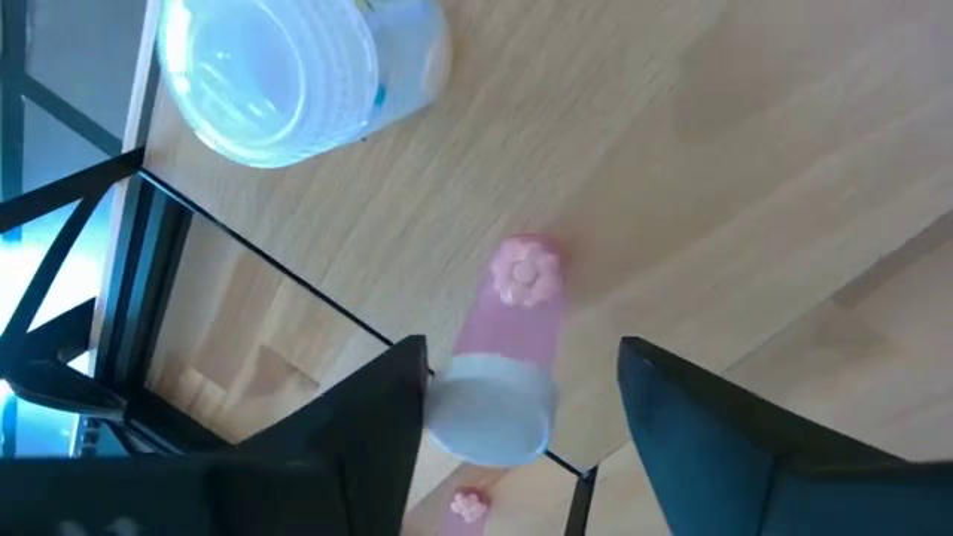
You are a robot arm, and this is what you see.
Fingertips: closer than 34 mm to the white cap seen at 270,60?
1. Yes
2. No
2. No
